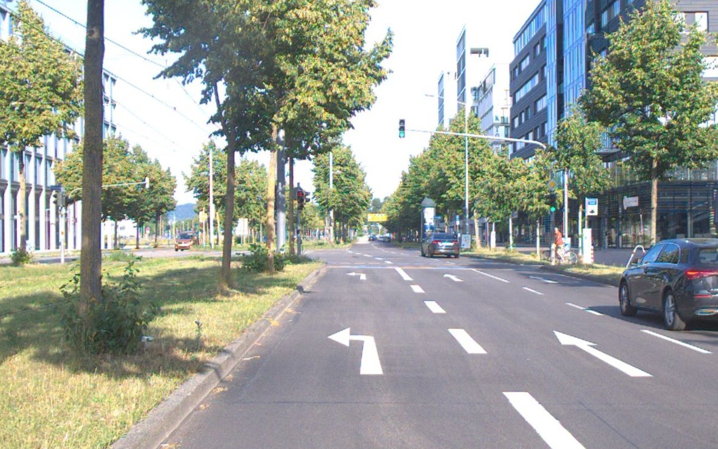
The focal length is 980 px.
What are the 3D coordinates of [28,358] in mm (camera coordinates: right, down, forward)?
(-3525, 1359, 10483)

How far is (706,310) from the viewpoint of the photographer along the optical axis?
1459 cm

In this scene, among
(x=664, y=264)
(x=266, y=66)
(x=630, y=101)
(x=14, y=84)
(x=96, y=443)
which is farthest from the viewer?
(x=14, y=84)

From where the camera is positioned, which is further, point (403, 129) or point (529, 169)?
point (529, 169)

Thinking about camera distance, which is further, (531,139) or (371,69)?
(531,139)

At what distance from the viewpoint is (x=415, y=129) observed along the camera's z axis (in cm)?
4410

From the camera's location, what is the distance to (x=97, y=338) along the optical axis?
10.0m

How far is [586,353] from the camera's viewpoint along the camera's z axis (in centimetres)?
1238

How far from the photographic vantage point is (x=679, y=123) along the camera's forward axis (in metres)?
28.8

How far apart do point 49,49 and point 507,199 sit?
1153 inches

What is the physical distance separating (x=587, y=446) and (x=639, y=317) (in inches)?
446

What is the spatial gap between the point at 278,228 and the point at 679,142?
1388cm

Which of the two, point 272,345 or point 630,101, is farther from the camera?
point 630,101

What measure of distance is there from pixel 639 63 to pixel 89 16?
22.4 m

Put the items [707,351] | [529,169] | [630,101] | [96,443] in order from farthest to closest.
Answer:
[529,169]
[630,101]
[707,351]
[96,443]

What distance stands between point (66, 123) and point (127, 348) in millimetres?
32244

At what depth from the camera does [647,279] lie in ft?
57.2

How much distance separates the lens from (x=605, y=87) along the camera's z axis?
96.6ft

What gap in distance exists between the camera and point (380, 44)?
31062 mm

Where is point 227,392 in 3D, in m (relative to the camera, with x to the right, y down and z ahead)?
(-1.25, 1.52, 9.28)

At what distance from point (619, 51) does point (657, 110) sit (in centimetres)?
208

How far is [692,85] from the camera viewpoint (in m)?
29.3

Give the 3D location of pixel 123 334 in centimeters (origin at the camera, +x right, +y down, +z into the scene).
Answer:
(-247, 110, 1029)
